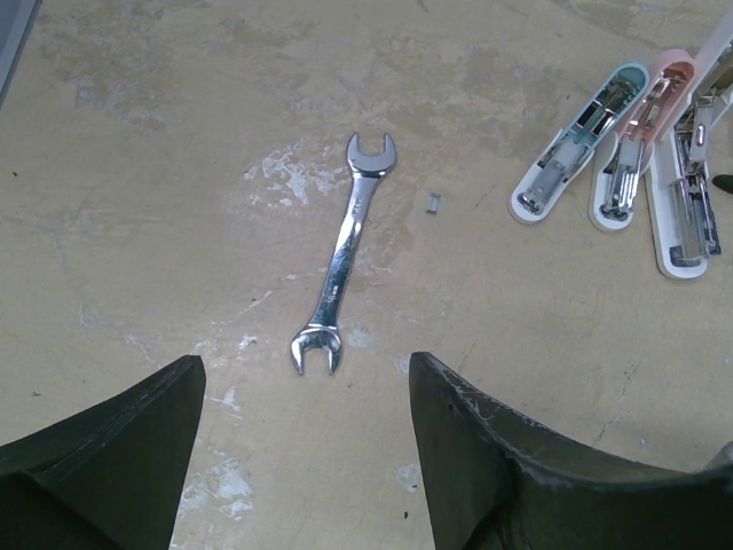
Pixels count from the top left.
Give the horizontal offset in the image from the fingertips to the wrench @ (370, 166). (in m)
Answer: 0.034 m to the right
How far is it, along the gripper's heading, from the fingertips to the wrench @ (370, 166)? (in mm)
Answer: roughly 207 mm
